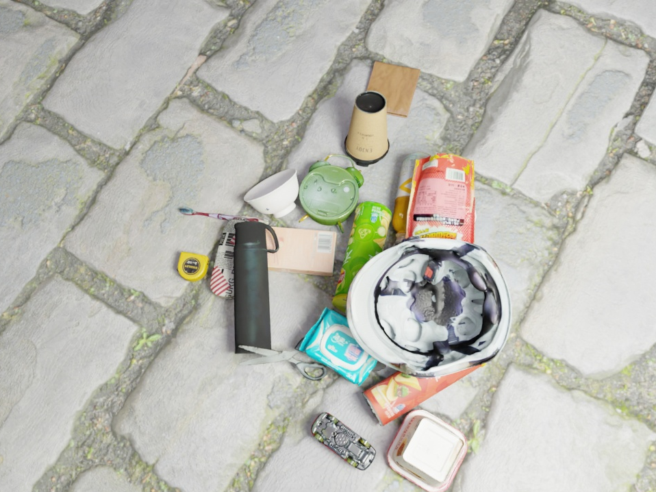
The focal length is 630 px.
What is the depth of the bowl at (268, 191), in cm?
124.0
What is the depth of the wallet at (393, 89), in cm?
132.9
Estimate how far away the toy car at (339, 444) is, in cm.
109.8
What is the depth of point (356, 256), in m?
1.134
